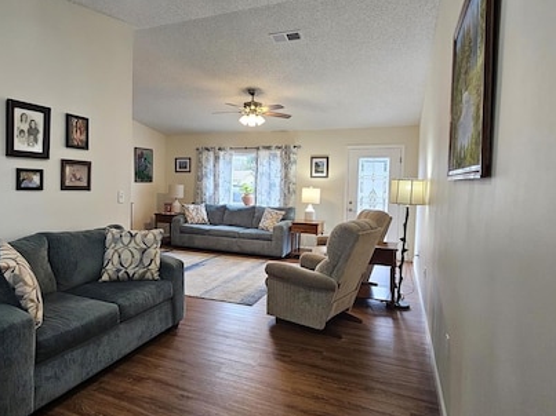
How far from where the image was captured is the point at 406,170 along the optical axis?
7020 millimetres

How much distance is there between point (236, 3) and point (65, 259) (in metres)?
2.47

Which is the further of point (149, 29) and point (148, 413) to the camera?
point (149, 29)

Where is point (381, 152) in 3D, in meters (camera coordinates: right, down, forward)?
(1.84, -1.02, 7.13)

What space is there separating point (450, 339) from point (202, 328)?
2.02 meters

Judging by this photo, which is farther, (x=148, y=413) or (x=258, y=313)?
(x=258, y=313)

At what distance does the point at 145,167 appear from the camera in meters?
7.80

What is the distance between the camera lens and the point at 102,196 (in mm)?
3550

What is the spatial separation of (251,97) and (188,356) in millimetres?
3941

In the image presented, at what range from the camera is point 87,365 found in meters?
2.28

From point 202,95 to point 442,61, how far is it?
3.74 meters

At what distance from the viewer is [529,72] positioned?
106 cm

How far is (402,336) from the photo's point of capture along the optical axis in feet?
11.2

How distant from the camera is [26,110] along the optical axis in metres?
2.73

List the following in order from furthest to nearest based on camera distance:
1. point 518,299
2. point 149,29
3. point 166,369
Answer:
point 149,29 → point 166,369 → point 518,299

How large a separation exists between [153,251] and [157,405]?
1281 mm

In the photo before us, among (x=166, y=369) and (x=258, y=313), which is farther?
(x=258, y=313)

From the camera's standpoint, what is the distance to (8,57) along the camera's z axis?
2579 mm

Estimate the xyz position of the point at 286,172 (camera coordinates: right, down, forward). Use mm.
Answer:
(127, -710, 7640)

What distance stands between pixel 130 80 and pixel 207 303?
97.9 inches

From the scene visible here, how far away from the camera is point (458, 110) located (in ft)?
6.58

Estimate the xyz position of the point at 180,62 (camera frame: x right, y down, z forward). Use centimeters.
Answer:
(-124, -183, 461)

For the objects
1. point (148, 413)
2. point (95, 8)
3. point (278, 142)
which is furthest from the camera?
point (278, 142)
